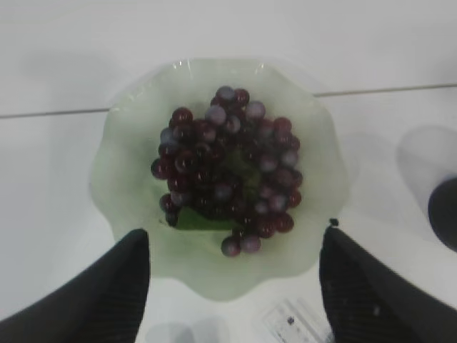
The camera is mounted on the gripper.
<question>tcp to the grapes at pixel (228,168) along the approach axis, how far
[A] 19.1 centimetres [B] 9.2 centimetres</question>
<answer>[A]</answer>
<question>How far does the grapes at pixel (228,168) sit to either side of the jaws?</question>
<answer>Left by 0.4 centimetres.</answer>
